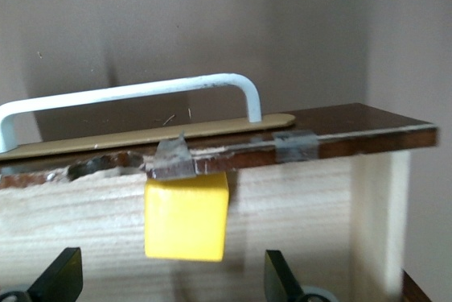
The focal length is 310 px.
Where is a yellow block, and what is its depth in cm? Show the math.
Position in the image: (186, 208)
Edge pixels: (145, 216), (226, 216)
Apparent size = 226 - 145 = 81 px
Physical size ≈ 4.9 cm
Depth = focal length · physical size / apparent size = 310 · 4.9 / 81 = 18.8 cm
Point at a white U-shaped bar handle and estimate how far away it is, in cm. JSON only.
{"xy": [2, 132], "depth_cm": 19.6}
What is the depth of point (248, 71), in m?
0.33
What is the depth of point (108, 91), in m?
0.18
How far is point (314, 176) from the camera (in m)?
0.23
